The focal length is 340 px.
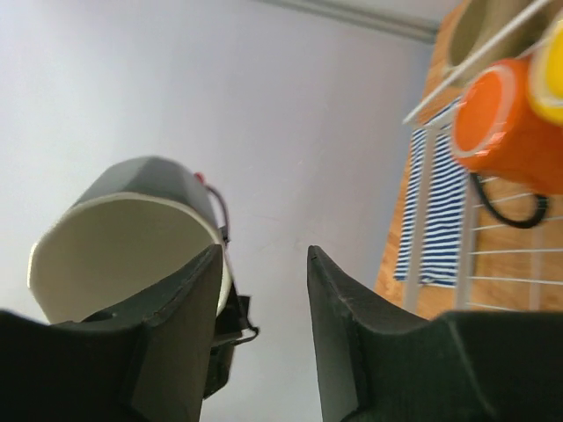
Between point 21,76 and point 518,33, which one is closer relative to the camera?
point 518,33

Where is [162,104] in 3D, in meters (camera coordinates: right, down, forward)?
(-0.249, -0.224, 0.729)

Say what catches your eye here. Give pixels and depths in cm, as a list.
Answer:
- orange mug [502, 123]: 22.7 cm

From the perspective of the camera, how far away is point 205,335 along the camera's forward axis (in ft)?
0.38

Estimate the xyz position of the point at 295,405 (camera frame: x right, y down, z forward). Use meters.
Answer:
(0.039, 0.475, 0.818)

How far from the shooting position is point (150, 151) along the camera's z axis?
0.74 meters

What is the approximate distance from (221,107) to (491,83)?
1.888ft

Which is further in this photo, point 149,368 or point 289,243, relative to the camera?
point 289,243

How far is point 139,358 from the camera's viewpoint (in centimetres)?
6.1

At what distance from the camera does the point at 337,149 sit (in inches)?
29.54

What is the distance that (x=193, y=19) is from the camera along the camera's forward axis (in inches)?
27.98

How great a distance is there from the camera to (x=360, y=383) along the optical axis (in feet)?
0.20

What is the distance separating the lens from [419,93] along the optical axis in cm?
73.9

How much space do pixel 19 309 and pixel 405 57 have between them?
3.368 ft

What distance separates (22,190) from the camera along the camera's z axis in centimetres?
73.9

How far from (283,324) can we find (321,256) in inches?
28.16

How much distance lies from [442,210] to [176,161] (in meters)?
0.53

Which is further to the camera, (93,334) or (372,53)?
(372,53)
